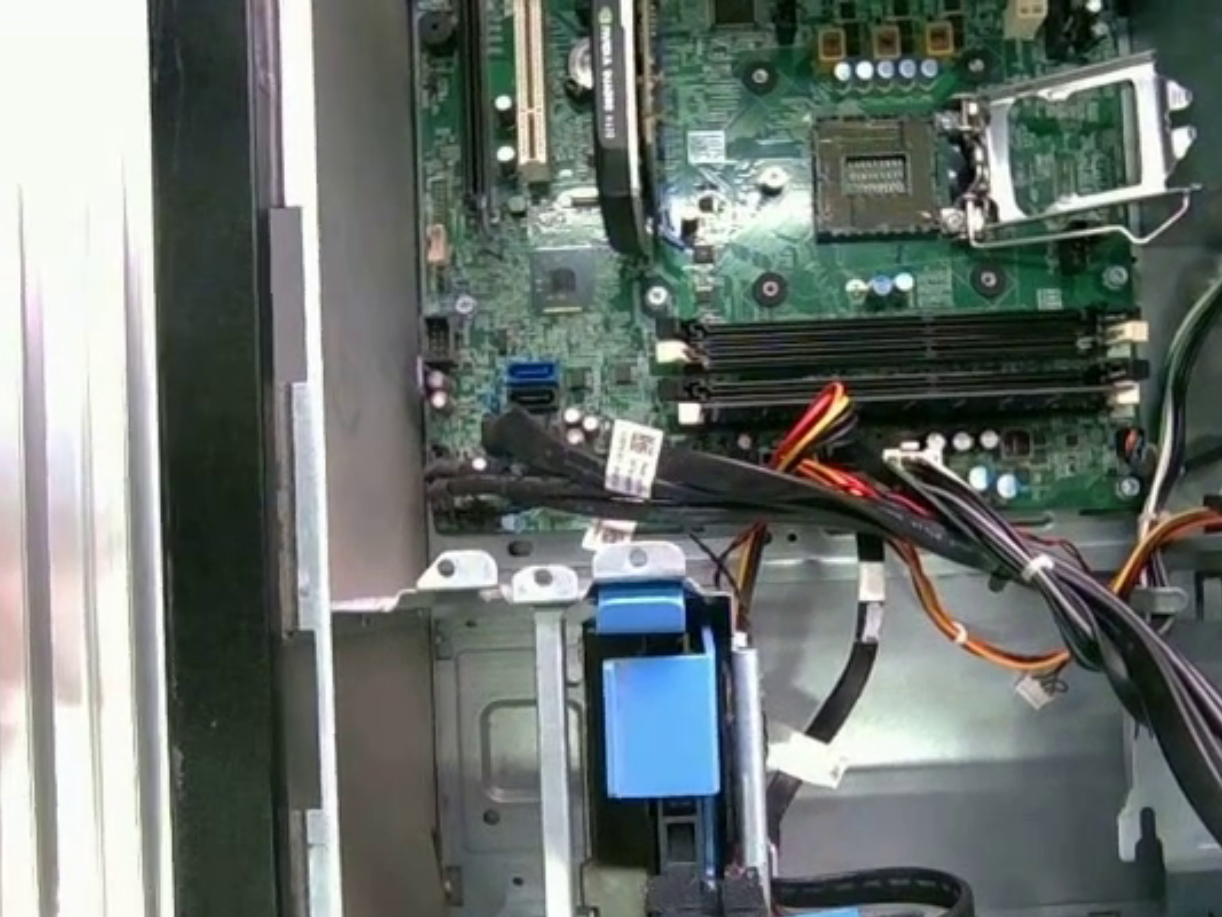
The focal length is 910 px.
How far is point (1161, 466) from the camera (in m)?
0.296
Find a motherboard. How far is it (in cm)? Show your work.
Location: (693, 216)
Edge pixels: (423, 255), (1131, 255)
Size in pixels = 1131 − 423 = 708 px
True size ≈ 24.0 cm
Distance from the camera = focal length × true size ÷ size in pixels = 910 × 24.0 ÷ 708 = 30.8 cm
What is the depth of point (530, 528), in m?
0.315
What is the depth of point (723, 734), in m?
0.177
